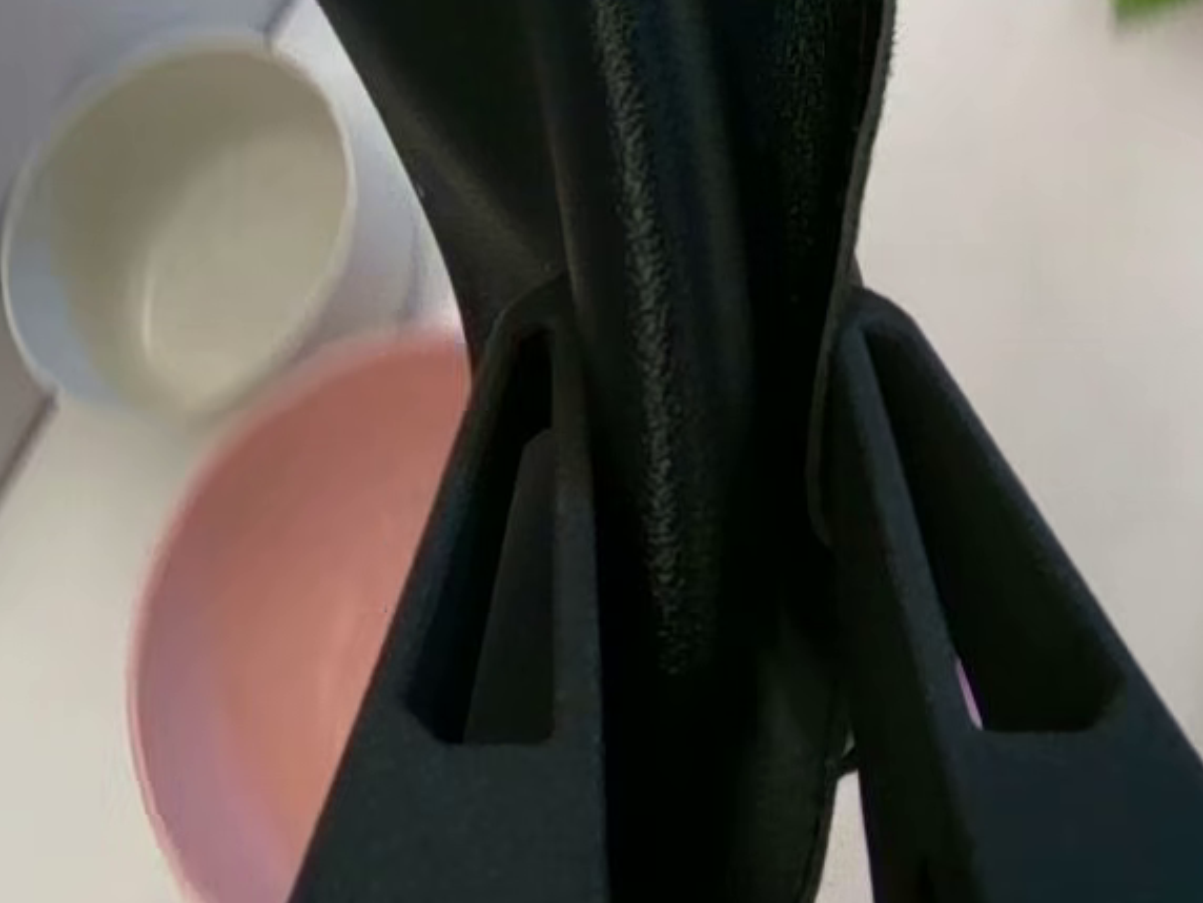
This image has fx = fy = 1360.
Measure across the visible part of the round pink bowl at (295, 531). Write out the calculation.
Physical size ≈ 12.7 cm
Edges: (176, 867), (359, 342)
Size in pixels = sqrt((359 - 176)^2 + (867 - 342)^2) = 556 px
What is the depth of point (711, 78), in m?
0.095
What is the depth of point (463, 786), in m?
0.073
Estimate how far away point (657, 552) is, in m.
0.100
